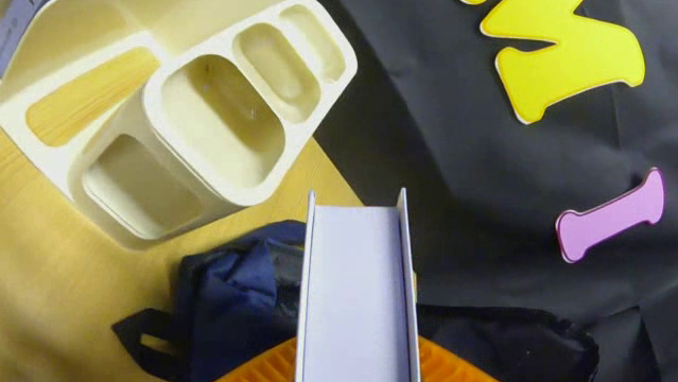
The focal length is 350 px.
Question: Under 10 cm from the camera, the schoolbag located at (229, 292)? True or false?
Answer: False.

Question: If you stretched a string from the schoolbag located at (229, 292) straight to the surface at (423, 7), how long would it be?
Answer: Roughly 46.0 cm.

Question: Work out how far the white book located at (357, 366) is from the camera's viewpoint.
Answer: Roughly 10.1 cm.

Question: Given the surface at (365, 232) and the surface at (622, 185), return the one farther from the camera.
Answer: The surface at (622, 185).

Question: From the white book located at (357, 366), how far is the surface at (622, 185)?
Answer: Roughly 66.0 cm.

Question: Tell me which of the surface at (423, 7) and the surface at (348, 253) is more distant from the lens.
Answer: The surface at (423, 7).

